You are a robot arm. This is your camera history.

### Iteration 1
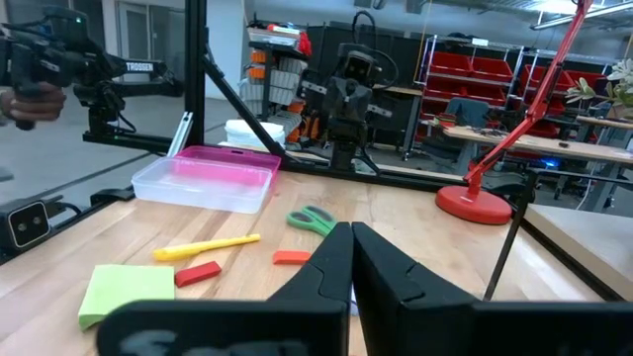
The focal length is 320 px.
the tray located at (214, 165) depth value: 2 feet

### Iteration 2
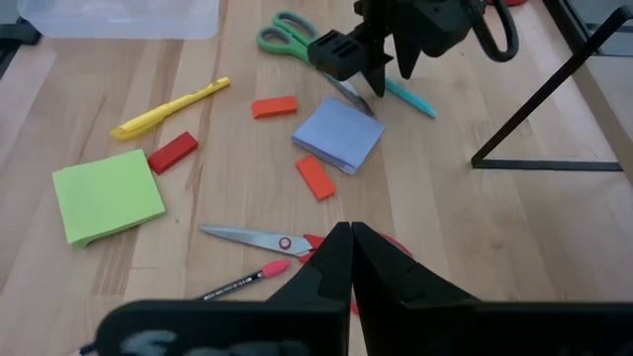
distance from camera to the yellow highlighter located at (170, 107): 1 foot

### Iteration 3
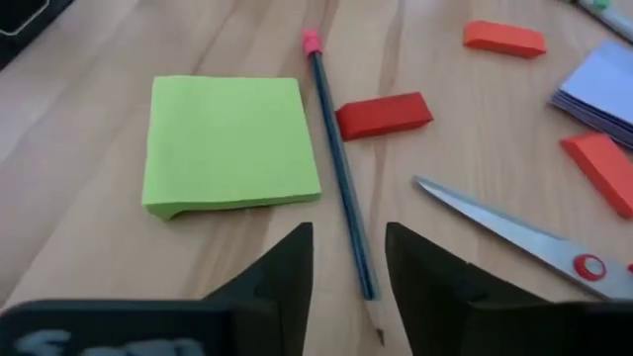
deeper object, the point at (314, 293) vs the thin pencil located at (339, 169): the thin pencil located at (339, 169)
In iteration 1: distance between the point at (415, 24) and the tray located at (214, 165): 14 feet

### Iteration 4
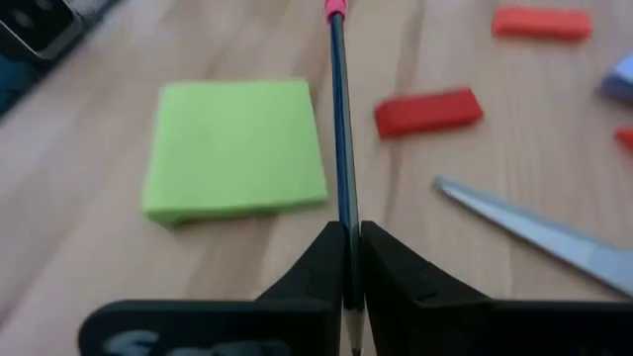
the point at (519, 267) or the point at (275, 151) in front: the point at (519, 267)

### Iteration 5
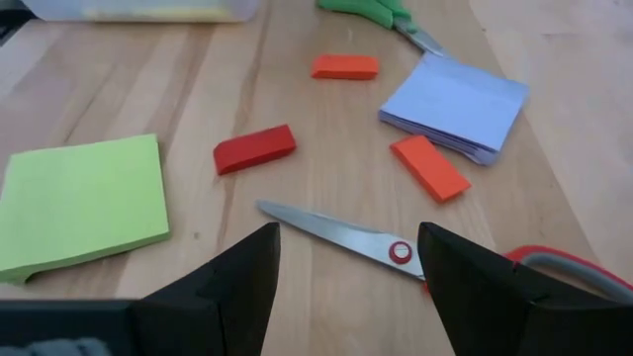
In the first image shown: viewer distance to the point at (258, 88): 9 feet
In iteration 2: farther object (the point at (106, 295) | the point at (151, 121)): the point at (151, 121)

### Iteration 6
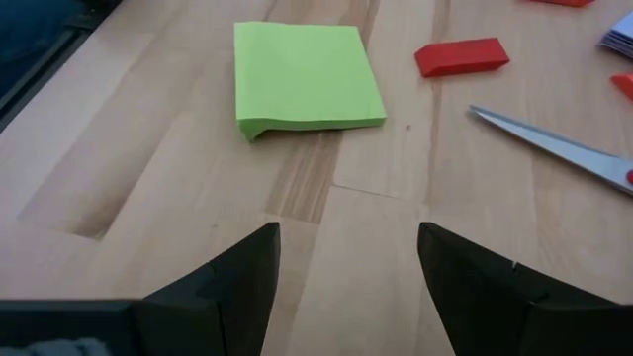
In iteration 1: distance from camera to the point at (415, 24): 14 feet
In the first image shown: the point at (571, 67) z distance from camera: 13 feet
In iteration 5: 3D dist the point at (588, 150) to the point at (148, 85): 1 foot
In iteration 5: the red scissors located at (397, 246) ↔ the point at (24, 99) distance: 1 foot
